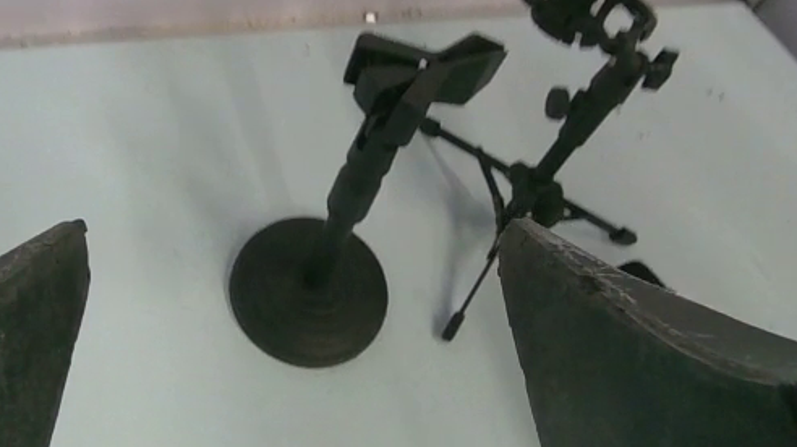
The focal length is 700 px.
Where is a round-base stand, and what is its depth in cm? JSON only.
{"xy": [313, 326], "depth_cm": 46.0}
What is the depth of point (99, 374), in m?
0.427
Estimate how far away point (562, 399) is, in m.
0.114
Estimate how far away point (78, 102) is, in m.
0.549
